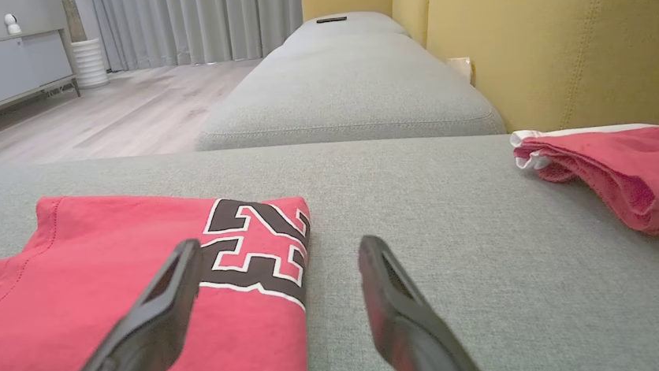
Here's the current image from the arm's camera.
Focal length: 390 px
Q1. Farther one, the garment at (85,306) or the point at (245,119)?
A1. My answer is the point at (245,119).

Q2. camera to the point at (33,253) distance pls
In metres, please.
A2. The depth is 0.238 m.

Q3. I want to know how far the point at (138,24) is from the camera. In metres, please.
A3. Approximately 3.672 m.

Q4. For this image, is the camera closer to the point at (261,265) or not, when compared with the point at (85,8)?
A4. yep

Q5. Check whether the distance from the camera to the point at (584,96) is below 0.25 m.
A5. nope

